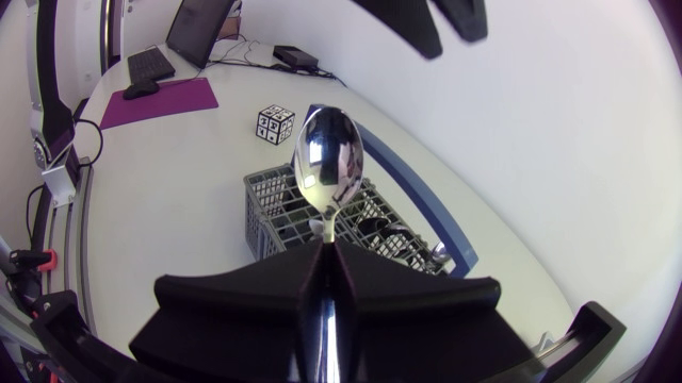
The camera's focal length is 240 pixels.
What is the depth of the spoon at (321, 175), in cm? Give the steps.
Physical size ≈ 2.7 cm
Edges: (295, 175), (361, 175)
Size in pixels = 361 - 295 = 66 px
Distance from the camera = focal length * physical size / size in pixels = 240 * 2.7 / 66 = 9.8 cm
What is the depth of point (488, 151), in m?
0.587
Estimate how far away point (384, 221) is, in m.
0.247
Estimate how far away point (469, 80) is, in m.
0.578
